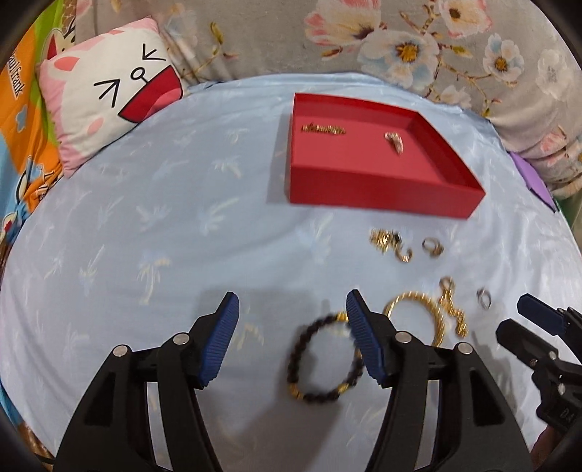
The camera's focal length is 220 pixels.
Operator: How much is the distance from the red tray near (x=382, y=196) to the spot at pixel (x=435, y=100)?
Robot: 560 mm
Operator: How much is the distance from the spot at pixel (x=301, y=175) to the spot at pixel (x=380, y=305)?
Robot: 134 mm
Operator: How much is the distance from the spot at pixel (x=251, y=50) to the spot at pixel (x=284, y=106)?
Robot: 232 mm
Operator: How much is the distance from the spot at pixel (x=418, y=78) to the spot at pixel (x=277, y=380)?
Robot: 711 mm
